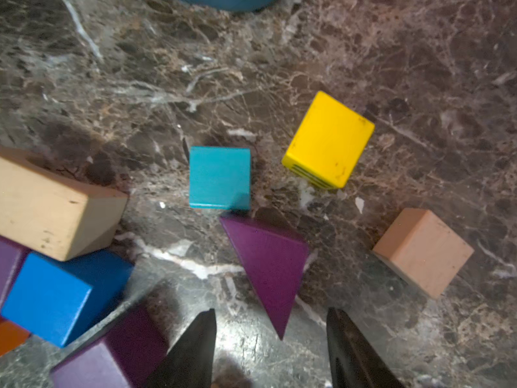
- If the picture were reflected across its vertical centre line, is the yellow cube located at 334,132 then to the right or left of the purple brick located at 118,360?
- left
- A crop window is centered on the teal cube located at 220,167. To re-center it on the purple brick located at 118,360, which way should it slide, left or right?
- left
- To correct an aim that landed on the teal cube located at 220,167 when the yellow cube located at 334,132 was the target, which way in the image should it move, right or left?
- right
